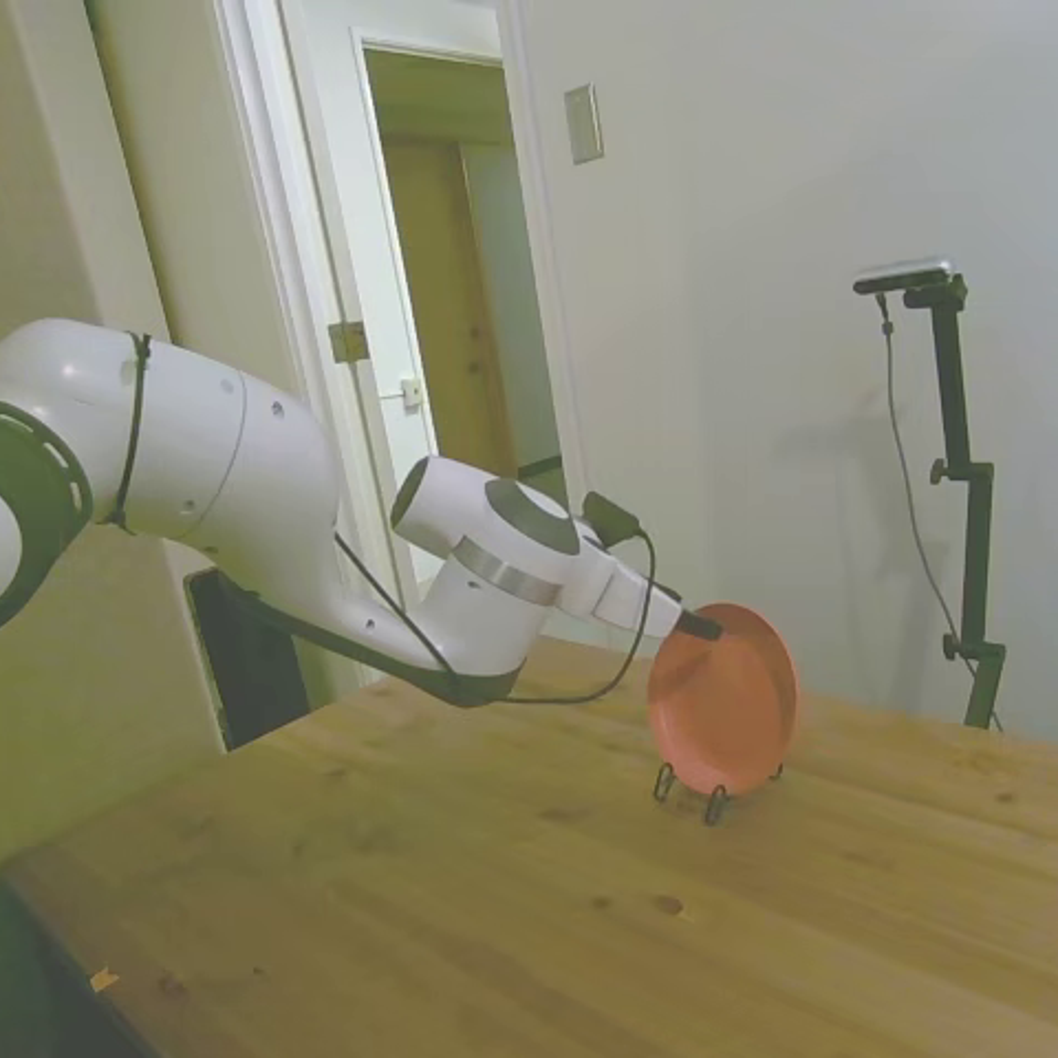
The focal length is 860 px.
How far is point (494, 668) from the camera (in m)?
0.677
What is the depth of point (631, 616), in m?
0.764
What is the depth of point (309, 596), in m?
0.570
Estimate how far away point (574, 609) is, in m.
0.751
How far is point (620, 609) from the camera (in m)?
0.760
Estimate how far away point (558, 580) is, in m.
0.678
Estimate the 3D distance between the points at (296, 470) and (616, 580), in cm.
31.9
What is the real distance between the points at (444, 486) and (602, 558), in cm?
15.0
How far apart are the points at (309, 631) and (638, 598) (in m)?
0.286
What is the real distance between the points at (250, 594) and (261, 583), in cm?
1.5
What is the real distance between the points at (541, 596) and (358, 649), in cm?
14.2
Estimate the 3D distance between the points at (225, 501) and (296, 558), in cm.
6.6
